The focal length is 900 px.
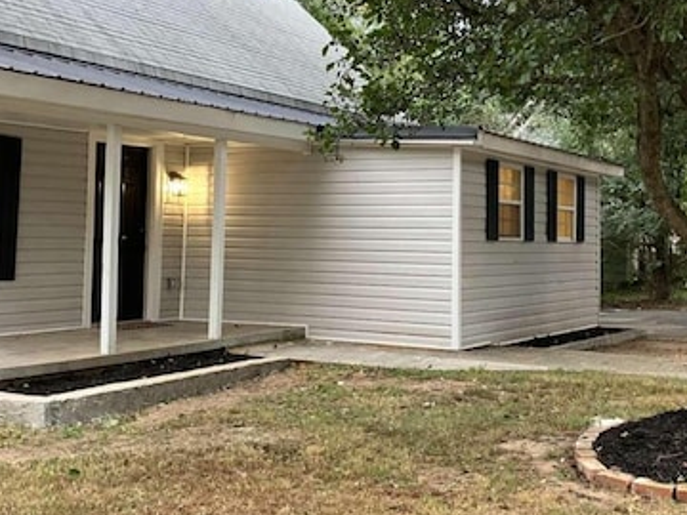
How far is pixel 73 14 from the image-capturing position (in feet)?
34.0

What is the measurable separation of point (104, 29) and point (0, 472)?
21.2 feet

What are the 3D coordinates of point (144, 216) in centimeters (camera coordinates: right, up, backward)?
(-241, 51, -1113)

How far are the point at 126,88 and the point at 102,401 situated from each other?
112 inches

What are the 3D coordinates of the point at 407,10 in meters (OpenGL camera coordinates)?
(0.42, 1.63, -5.85)

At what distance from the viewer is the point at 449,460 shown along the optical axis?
562 cm

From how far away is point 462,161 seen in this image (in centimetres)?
1050

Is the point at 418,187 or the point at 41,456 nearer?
the point at 41,456

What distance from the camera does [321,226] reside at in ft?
36.4

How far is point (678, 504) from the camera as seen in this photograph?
4641 millimetres

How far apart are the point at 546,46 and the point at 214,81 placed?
7149 millimetres

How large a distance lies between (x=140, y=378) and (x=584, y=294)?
326 inches

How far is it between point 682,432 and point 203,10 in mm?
10545

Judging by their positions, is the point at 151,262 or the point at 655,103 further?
the point at 151,262

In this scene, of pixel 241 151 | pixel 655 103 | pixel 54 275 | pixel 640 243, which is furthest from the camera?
pixel 640 243

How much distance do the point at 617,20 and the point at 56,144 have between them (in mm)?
6650

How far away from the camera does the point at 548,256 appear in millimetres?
12762

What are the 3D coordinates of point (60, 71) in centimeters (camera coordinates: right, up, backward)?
(-249, 164, -800)

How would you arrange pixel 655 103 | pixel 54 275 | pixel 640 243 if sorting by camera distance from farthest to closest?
pixel 640 243 > pixel 54 275 > pixel 655 103

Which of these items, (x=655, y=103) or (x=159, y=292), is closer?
(x=655, y=103)

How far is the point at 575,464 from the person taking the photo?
5.41m

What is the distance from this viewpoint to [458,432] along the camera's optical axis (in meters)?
6.34

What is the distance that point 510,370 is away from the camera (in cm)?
888
